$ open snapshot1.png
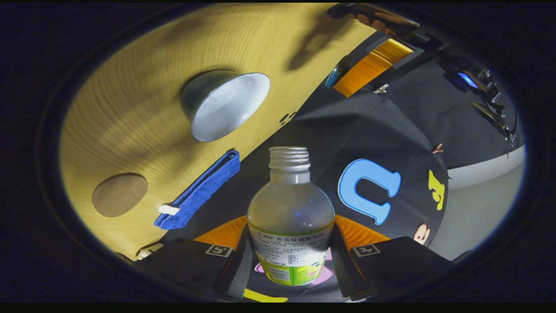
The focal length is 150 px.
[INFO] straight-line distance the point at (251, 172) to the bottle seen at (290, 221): 17.5in
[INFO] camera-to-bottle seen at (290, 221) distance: 3.4in
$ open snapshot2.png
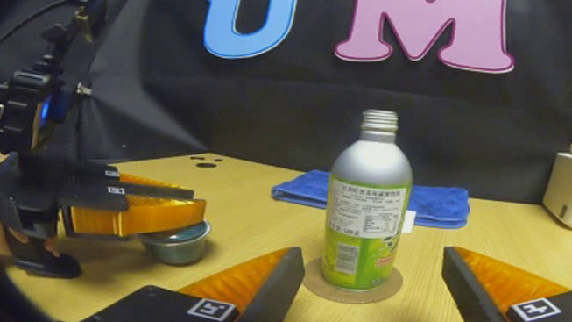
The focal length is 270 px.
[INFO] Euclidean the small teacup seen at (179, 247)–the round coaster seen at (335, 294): 6.0in
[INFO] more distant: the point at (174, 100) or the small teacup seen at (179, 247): the point at (174, 100)
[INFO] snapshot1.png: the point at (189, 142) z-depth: 7.5in
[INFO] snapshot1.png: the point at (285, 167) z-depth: 4.0in
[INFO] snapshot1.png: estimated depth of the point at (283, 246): 3.3in
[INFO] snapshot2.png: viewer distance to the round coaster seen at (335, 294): 8.0in
